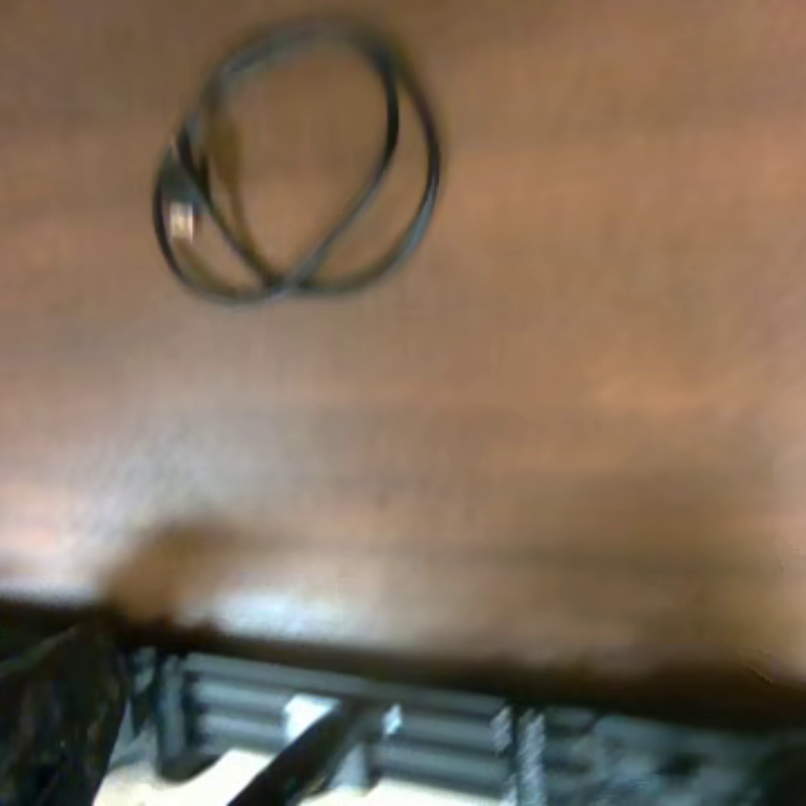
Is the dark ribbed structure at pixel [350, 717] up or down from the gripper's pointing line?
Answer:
down
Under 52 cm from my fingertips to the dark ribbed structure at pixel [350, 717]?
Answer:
yes
